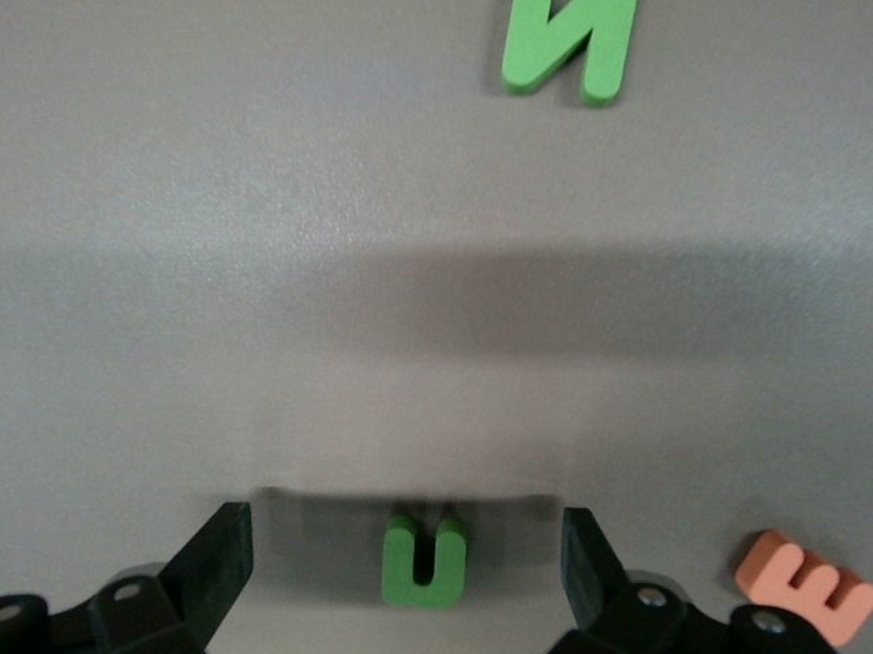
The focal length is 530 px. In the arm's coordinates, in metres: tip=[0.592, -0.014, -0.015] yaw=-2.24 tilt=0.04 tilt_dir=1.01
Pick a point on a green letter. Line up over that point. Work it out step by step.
Green letter: at (540, 44)
Where the gripper would land: (407, 532)
Error right in the image: about 0.039 m
Error up in the image: about 0.136 m
Image right, in the arm's axes = (cos(yaw), sin(yaw)) = (cos(-2.24), sin(-2.24)) = (-0.620, -0.784)
Image up, in the arm's axes = (-sin(yaw), cos(yaw)) = (0.784, -0.620)
Move = error right * image right + error up * image up = 0.039 * (-0.620, -0.784) + 0.136 * (0.784, -0.620) = (0.082, -0.115) m
Target = tip + move = (0.592, -0.014) + (0.082, -0.115) = (0.674, -0.129) m
Distance to move = sqrt(0.082^2 + (-0.115)^2) = 0.141 m
Lined up already (within 0.02 m)? 0.141 >= 0.02, so no
